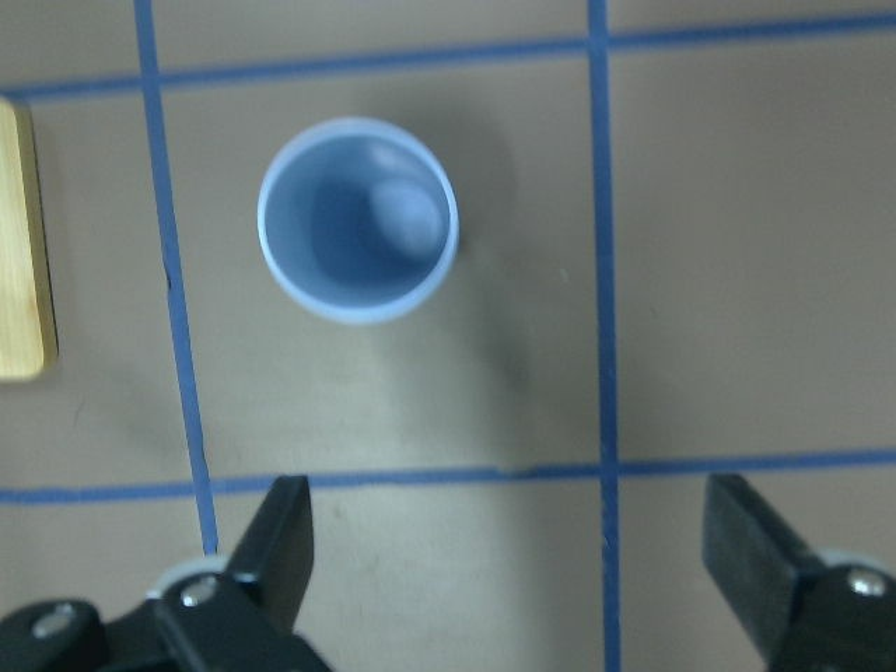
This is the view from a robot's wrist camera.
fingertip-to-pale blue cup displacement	72 millimetres to the left, then 69 millimetres up, then 210 millimetres forward
